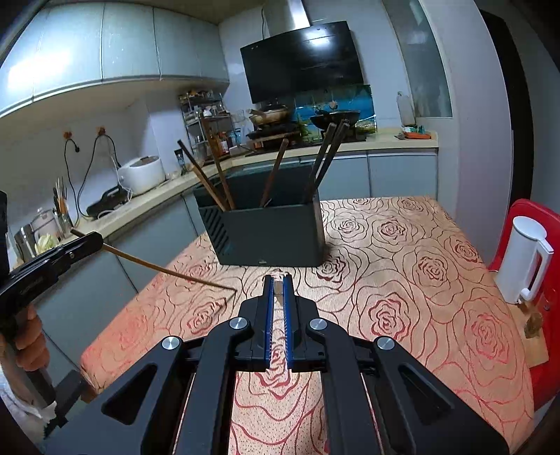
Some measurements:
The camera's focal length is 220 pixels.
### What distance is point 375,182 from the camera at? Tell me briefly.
Point 375,182 appears at a camera distance of 1.022 m.

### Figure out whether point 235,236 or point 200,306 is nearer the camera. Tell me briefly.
Between point 200,306 and point 235,236, the one that comes first in depth is point 200,306.

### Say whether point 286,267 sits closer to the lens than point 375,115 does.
Yep

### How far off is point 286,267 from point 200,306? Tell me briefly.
A straight line from point 200,306 to point 286,267 would be 0.163 m long.

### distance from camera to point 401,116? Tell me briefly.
Point 401,116 has a depth from the camera of 1.169 m.

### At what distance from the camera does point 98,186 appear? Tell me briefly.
The camera is separated from point 98,186 by 1.003 m.

